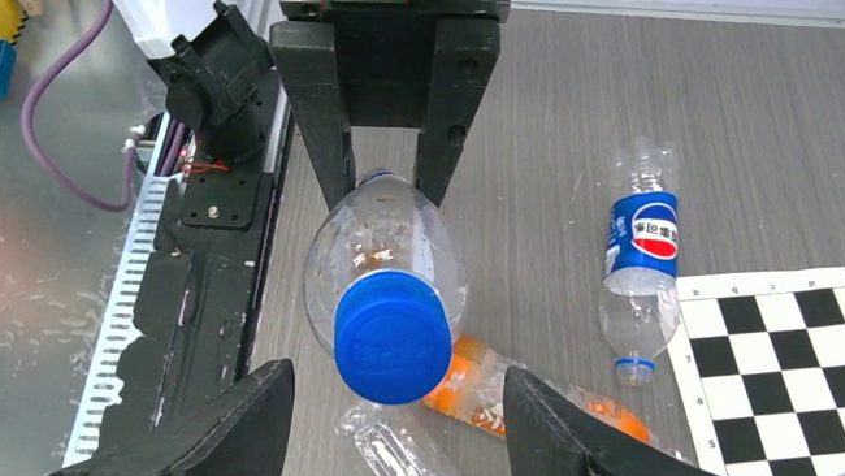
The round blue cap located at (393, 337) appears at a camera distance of 0.140 m.
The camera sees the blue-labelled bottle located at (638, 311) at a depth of 0.457 m.
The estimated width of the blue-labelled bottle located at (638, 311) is 0.056 m.
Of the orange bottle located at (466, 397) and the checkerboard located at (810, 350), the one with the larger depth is the checkerboard.
